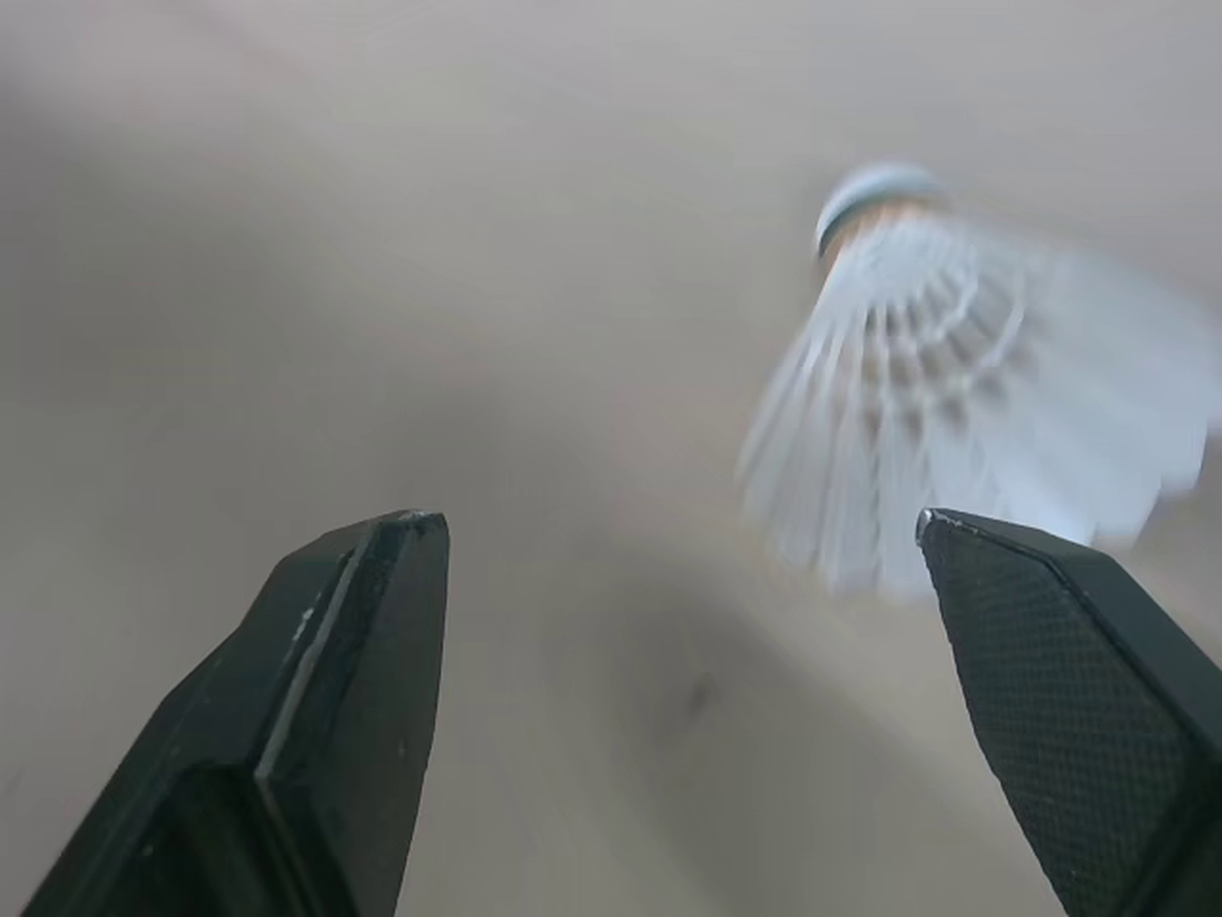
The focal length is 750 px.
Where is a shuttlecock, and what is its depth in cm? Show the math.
Position in the image: (972, 421)
Endpoints: (795, 340), (1150, 510)
Span in pixels = √((1150 − 795)² + (510 − 340)²) = 394 px
True span ≈ 7.3 cm
Depth = focal length × true span / span in pixels = 750 × 7.3 / 394 = 13.9 cm
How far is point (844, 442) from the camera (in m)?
0.145
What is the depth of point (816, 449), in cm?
14.3
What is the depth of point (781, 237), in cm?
17.2
